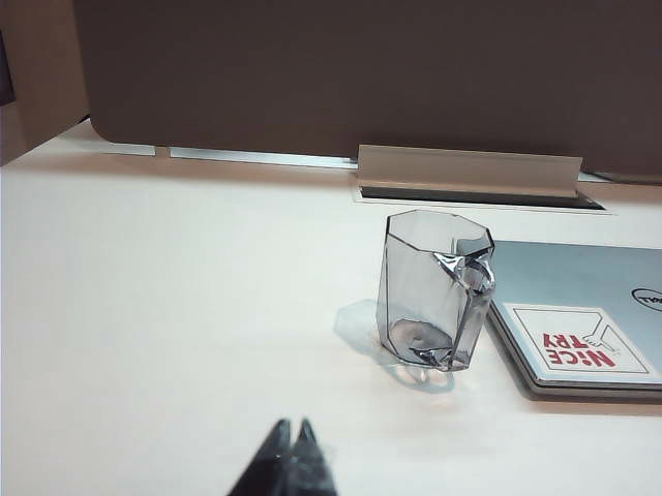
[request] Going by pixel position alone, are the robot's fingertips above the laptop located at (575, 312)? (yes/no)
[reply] No.
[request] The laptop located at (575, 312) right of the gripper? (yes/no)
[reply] yes
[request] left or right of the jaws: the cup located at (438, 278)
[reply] Right for the cup located at (438, 278).
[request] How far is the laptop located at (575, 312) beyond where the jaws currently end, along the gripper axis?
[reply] Approximately 272 millimeters.
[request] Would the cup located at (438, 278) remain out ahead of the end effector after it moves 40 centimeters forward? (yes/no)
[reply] no
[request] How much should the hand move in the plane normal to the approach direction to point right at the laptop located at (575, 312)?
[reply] Go 213 millimeters right and 169 millimeters down.
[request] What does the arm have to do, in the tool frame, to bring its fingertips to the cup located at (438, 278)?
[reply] Move the gripper 72 millimeters right, 89 millimeters down and 199 millimeters forward.
